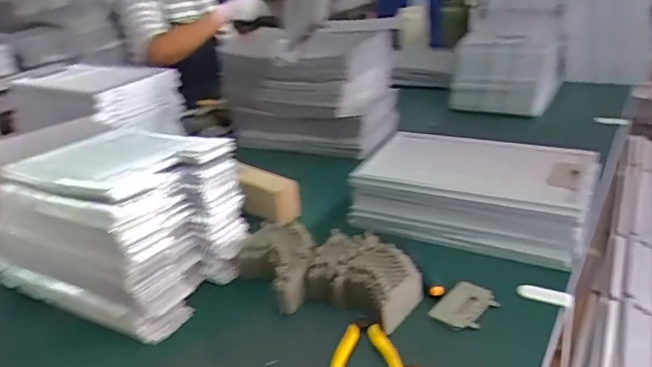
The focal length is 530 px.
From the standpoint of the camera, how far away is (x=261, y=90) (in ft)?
3.884

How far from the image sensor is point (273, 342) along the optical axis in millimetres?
658

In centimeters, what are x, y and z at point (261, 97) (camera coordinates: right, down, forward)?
(-14.3, -19.3, 118.8)

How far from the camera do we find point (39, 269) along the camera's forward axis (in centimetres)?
72.6

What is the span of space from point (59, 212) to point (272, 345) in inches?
12.12

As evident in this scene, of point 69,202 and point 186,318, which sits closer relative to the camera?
point 69,202

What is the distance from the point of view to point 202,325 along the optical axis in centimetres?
68.1

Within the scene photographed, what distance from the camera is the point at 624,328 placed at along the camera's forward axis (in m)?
0.801

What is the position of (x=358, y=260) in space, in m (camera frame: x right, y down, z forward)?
(0.042, 0.101, 0.693)

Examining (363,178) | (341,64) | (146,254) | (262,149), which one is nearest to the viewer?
(146,254)

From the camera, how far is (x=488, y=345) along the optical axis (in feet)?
2.013

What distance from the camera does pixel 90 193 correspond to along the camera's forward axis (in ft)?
1.975

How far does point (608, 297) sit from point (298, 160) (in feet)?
2.095

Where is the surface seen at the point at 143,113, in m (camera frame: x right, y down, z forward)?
(-0.426, -0.163, 1.243)

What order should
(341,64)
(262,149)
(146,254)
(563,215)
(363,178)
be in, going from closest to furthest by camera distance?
(146,254), (563,215), (363,178), (341,64), (262,149)

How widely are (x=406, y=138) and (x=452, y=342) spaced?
40.7 centimetres

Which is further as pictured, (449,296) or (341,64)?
(341,64)

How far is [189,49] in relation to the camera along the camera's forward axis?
1.979 metres

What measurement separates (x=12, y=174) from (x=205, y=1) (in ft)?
4.281

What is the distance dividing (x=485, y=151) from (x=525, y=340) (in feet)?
1.177

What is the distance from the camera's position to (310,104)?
1.085m

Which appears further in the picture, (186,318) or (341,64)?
(341,64)

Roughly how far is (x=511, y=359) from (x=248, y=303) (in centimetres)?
33.2
